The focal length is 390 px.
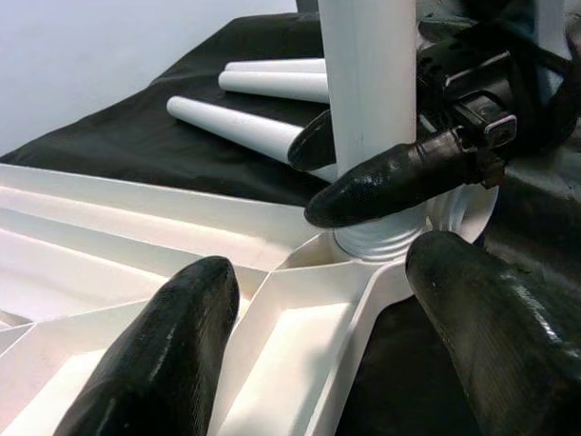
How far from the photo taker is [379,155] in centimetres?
14.3

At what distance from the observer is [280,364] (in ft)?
0.581

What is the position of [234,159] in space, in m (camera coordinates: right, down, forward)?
(-0.050, -0.051, 0.340)

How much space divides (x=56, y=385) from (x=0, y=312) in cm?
7.4

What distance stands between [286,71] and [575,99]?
1.072 ft

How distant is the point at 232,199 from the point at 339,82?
12.0 centimetres

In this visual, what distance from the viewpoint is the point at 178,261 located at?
0.706 feet

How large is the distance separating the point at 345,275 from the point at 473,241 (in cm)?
7.7

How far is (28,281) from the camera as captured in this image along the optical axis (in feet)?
0.818

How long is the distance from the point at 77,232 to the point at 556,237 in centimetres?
28.7

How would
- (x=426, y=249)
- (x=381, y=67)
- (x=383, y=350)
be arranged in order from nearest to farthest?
(x=426, y=249)
(x=381, y=67)
(x=383, y=350)

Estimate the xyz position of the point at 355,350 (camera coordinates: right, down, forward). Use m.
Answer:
(0.027, 0.057, 0.164)

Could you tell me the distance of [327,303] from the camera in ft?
0.632

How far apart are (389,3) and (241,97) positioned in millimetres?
343

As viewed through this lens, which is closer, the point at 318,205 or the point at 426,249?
the point at 426,249

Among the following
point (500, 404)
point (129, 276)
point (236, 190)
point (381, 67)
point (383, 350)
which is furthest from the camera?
point (236, 190)

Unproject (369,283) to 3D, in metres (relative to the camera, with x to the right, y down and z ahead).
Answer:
(0.035, 0.030, 0.174)

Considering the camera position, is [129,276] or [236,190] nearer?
[129,276]

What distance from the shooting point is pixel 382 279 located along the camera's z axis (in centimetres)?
17.5

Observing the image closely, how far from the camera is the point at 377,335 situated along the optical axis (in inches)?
7.37

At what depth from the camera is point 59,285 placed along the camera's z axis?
23.9 cm

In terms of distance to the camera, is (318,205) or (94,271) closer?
(318,205)

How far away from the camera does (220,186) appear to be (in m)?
0.309
